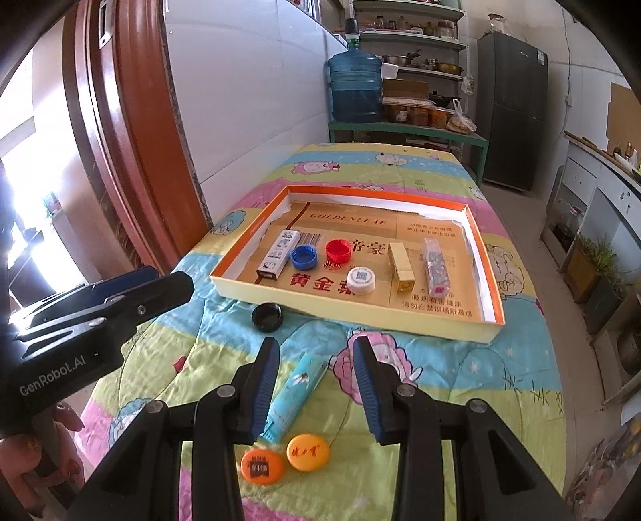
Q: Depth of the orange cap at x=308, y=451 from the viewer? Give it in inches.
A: 5.5 inches
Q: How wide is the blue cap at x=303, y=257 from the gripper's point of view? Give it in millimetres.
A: 31 millimetres
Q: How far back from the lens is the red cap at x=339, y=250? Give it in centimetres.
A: 29.3 centimetres
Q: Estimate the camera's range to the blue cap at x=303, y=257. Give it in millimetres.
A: 289 millimetres
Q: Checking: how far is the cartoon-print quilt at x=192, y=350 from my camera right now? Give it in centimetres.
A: 21.6 centimetres
